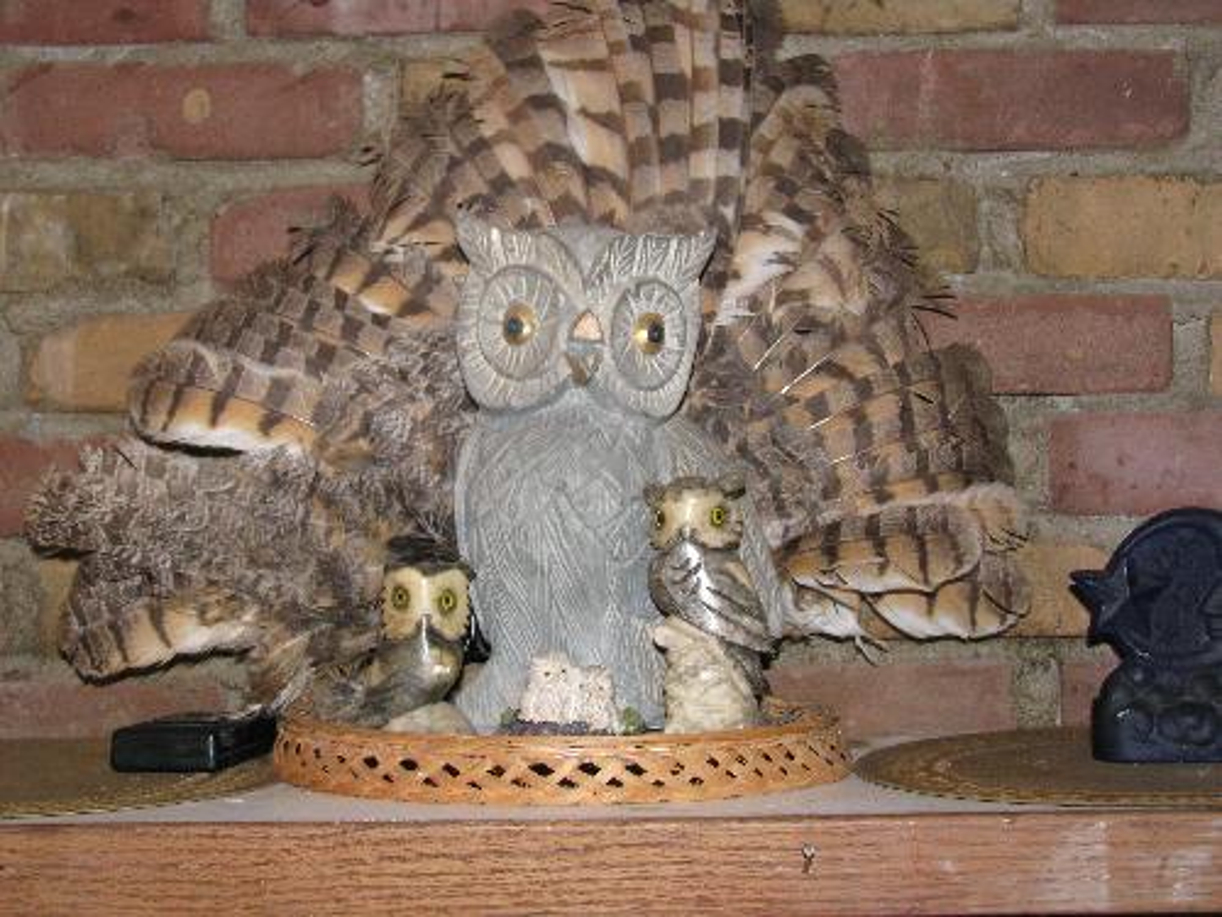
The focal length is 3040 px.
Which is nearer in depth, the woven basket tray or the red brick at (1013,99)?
woven basket tray
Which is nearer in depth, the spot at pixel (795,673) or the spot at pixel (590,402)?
spot at pixel (590,402)
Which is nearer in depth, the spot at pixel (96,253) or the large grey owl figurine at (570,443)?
large grey owl figurine at (570,443)
